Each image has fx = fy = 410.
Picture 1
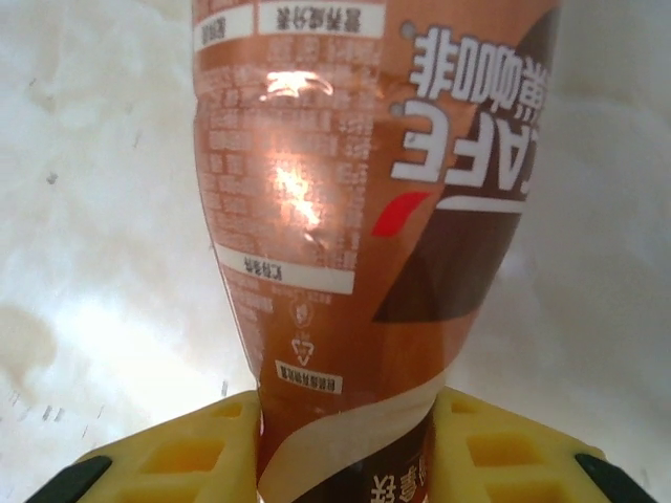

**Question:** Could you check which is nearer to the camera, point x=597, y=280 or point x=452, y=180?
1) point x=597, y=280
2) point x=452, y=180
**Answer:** 2) point x=452, y=180

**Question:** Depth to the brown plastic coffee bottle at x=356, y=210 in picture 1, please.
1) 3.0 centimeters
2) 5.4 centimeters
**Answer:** 2) 5.4 centimeters

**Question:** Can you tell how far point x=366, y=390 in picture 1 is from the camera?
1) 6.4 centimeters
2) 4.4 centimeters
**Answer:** 1) 6.4 centimeters

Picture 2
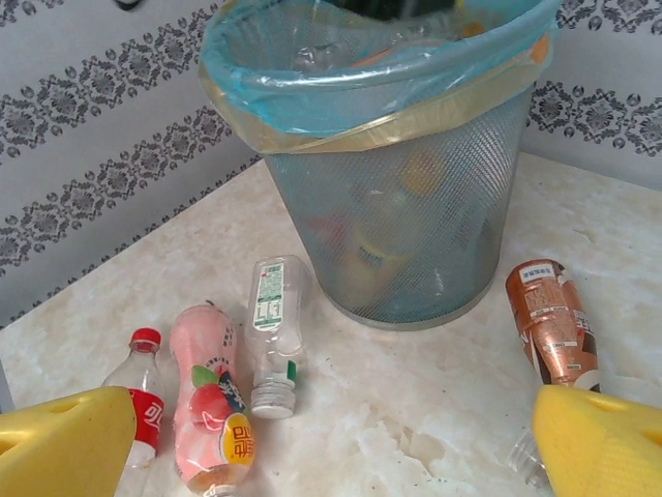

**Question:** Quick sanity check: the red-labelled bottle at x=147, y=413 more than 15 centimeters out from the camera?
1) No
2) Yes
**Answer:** 2) Yes

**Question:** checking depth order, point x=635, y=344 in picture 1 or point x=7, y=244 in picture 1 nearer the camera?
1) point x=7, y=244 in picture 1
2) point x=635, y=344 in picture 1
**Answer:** 2) point x=635, y=344 in picture 1

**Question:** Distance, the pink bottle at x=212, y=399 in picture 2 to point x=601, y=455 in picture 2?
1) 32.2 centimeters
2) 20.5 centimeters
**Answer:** 1) 32.2 centimeters

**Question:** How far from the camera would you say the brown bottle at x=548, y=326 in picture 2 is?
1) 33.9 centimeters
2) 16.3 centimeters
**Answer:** 1) 33.9 centimeters

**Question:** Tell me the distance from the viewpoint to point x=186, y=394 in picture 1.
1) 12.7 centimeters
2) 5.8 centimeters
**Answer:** 1) 12.7 centimeters

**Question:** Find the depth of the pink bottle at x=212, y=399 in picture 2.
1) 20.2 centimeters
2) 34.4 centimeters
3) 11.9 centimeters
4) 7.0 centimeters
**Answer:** 2) 34.4 centimeters

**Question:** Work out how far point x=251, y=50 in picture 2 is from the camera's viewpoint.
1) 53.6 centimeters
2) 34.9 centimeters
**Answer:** 2) 34.9 centimeters

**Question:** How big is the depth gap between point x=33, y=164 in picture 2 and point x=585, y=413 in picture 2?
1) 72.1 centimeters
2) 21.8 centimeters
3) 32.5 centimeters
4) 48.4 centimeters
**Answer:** 4) 48.4 centimeters

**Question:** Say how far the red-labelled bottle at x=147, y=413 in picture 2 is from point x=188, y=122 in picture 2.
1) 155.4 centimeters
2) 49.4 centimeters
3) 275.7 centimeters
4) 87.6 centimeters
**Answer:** 2) 49.4 centimeters

